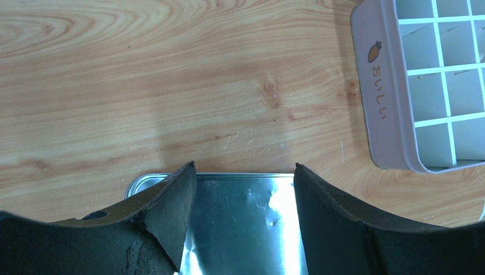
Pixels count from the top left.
how much do we shift the wrist sideways to center the fingers on the tin near x=377, y=103
[A] right: 13 centimeters
[B] left: 13 centimeters
A
Advance the TCP 20 centimeters along its approach direction: would it remain short of the tin near x=377, y=103?
[A] No
[B] Yes
A
Could you estimate how far the shiny lid near x=246, y=217 is from the fingertips of the gripper?
[A] 10 centimeters
[B] 3 centimeters
[C] 5 centimeters
[D] 18 centimeters
A
